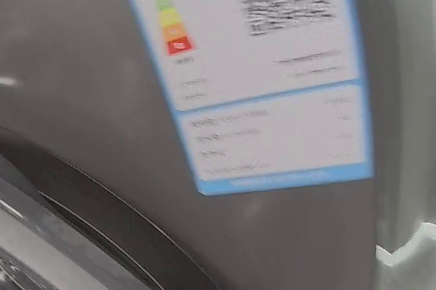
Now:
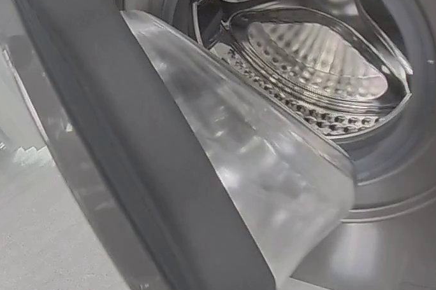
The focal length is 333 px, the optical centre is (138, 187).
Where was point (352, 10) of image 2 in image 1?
hidden
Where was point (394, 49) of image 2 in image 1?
hidden
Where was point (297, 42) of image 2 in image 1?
hidden
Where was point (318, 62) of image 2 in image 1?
hidden
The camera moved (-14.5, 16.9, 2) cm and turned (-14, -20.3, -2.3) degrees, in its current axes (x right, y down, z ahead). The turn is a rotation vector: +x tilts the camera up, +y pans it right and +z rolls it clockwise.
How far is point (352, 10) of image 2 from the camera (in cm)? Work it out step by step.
In image 1: hidden, so can't triangulate
Depth by eye ≈ 45.2 cm
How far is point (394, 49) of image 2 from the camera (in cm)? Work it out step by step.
In image 1: hidden, so can't triangulate
Depth by eye ≈ 44.6 cm
